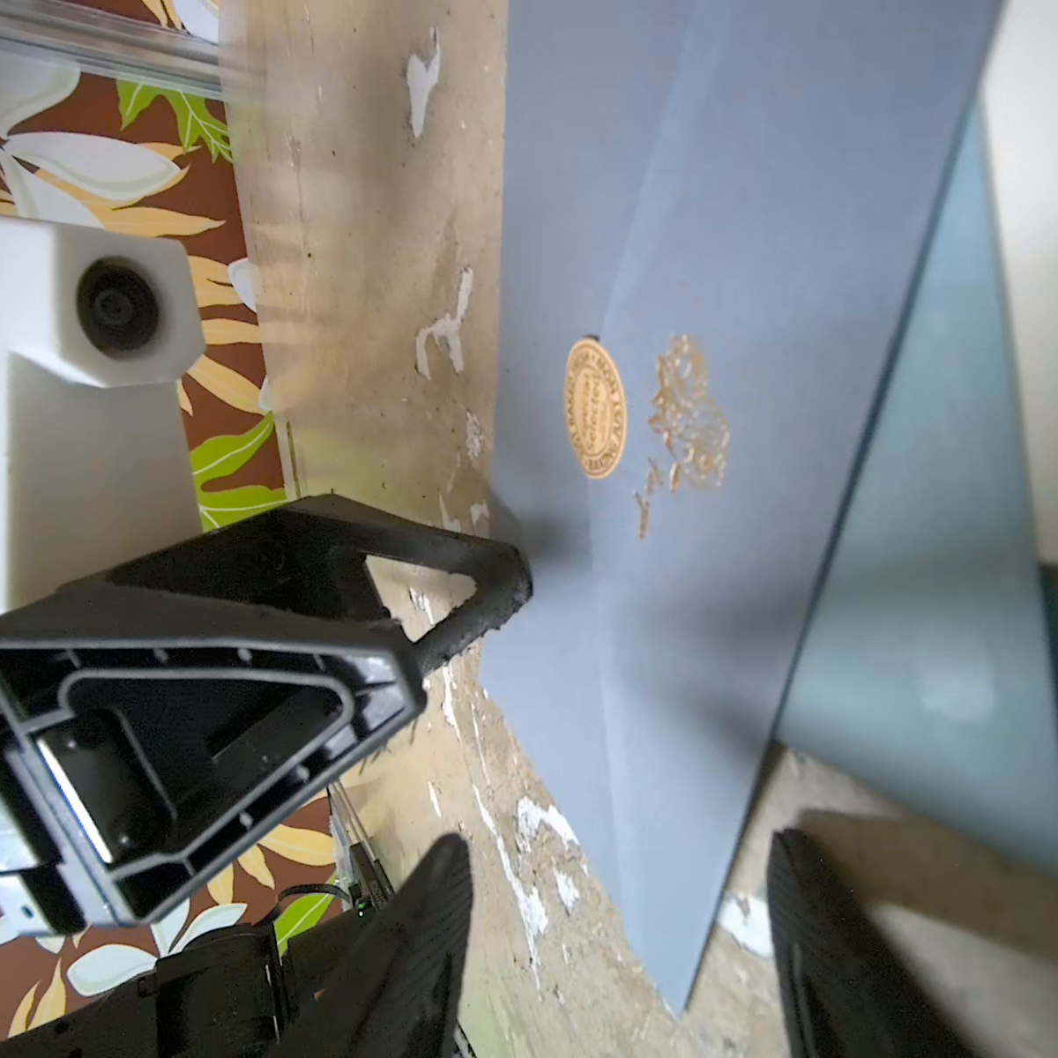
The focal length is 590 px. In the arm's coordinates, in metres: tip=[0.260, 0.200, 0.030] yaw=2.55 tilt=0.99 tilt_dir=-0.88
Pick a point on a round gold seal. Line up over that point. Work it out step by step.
Round gold seal: at (593, 376)
Where the gripper would land: (725, 809)
Gap right in the picture ≈ -0.040 m
Gap up in the picture ≈ 0.072 m
Picture right, in the arm's axes = (cos(yaw), sin(yaw)) = (cos(2.55), sin(2.55)) = (-0.830, 0.558)
Picture up, in the arm's axes = (-sin(yaw), cos(yaw)) = (-0.558, -0.830)
Move = gap right × picture right + gap up × picture up = -0.040 × (-0.830, 0.558) + 0.072 × (-0.558, -0.830) = (-0.007, -0.082) m
Goal = tip + move = (0.260, 0.200) + (-0.007, -0.082) = (0.253, 0.118) m
Length of the move = √((-0.007)² + (-0.082)²) = 0.082 m
Lined up to begin with (within 0.02 m)? 0.082 ≥ 0.02, so no
